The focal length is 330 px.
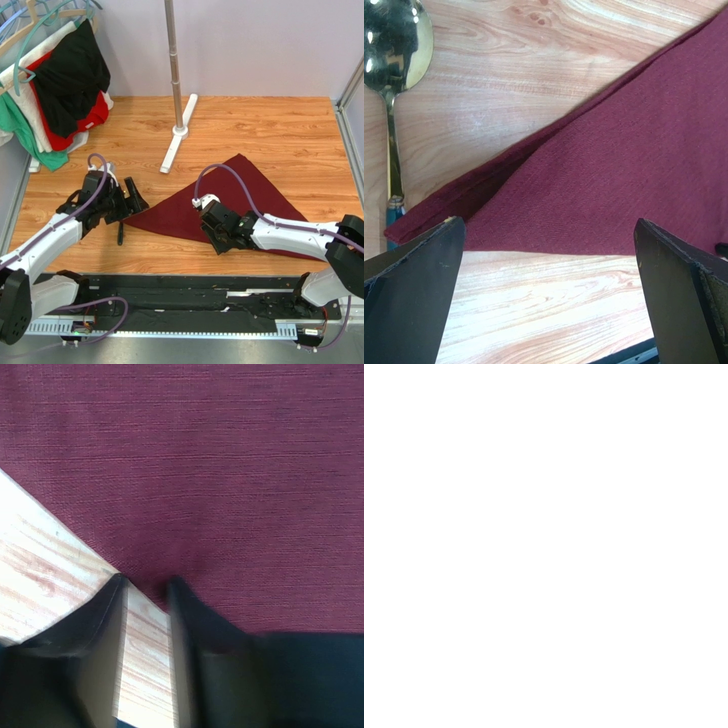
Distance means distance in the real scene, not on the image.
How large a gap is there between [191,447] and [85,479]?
4.4 cm

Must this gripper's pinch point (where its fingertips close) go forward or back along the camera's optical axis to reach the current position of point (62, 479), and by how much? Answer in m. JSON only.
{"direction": "back", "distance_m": 0.022}

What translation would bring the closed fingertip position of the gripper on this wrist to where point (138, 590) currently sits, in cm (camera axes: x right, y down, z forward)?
(-0.4, 0.4, 0.4)

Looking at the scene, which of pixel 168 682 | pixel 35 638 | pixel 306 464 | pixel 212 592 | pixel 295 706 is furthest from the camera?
pixel 168 682

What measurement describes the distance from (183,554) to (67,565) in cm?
5.3

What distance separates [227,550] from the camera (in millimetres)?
145

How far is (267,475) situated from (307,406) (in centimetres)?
2.8

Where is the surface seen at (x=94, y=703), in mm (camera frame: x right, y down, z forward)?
(-20, 36, 71)

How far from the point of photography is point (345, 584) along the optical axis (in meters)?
0.16

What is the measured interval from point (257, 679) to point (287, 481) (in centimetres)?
11.0

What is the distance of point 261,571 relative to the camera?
0.497 feet

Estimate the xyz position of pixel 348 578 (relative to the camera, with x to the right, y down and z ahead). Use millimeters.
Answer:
(76, 15, 158)

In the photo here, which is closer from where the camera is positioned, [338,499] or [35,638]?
[35,638]

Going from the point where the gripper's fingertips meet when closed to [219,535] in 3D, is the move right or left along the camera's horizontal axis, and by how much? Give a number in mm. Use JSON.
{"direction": "right", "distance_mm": 33}

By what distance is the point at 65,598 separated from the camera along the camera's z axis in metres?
0.15

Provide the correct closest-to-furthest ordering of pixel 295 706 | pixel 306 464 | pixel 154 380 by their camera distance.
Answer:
pixel 295 706 < pixel 154 380 < pixel 306 464

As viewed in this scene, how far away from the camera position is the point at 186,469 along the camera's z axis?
0.13 m

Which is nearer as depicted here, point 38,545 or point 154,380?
point 154,380

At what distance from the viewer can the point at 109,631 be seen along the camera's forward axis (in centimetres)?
9.7

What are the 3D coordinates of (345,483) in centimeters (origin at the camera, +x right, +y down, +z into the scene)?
(6.5, -2.5, 13.9)

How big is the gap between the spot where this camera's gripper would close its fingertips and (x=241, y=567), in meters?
0.04

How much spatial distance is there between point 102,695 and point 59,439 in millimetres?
92

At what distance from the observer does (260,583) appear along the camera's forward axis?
15.4cm

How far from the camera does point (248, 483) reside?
13.3 centimetres

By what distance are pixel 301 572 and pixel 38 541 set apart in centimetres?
11.9

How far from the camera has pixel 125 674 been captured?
174 millimetres

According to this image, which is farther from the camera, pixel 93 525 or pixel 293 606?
pixel 293 606
